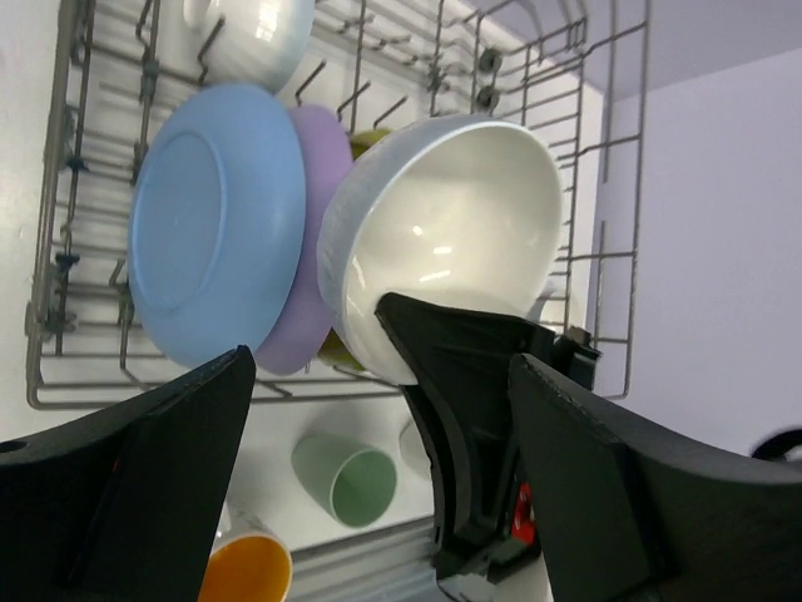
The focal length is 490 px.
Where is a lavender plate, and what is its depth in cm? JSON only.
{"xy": [316, 163], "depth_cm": 28.8}
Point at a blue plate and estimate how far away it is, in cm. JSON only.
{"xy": [213, 238], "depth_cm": 28.8}
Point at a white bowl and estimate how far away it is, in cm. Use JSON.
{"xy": [251, 31], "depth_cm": 36.2}
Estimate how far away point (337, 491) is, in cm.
51.2
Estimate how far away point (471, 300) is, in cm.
24.9
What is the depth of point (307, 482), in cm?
49.5
